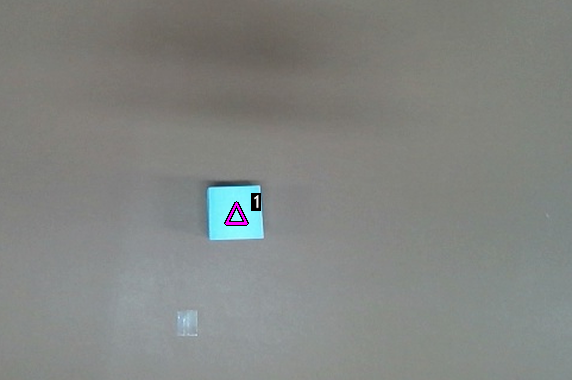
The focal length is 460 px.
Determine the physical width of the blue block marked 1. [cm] around 6.3 centimetres
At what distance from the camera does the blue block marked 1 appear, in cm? around 53.3 centimetres
